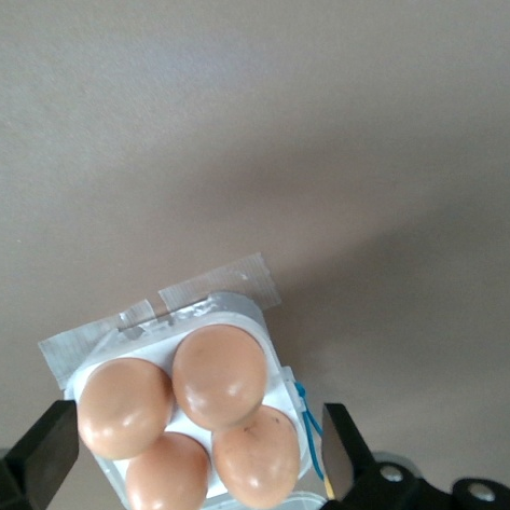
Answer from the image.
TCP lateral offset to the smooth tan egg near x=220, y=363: 0.6 cm right
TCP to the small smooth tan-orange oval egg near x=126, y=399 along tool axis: 1.5 cm
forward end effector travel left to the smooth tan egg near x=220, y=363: 1.0 cm
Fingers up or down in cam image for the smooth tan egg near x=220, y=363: up
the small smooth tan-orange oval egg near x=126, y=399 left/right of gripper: left
